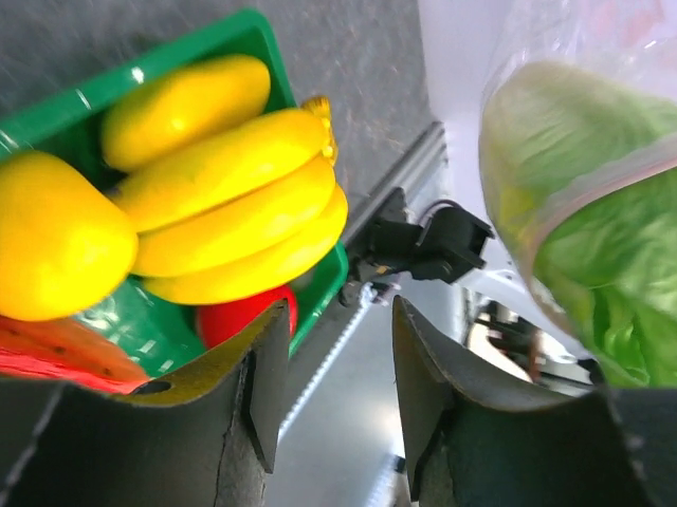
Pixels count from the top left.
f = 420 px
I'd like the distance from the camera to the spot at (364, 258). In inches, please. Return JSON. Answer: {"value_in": 21.7}
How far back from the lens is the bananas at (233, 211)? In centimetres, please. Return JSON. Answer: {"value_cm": 24.8}
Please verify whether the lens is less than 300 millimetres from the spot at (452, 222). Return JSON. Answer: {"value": false}
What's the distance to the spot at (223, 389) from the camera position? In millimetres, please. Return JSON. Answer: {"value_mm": 73}
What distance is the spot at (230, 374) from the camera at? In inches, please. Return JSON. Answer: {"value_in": 3.2}
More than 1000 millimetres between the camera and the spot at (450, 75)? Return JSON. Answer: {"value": false}
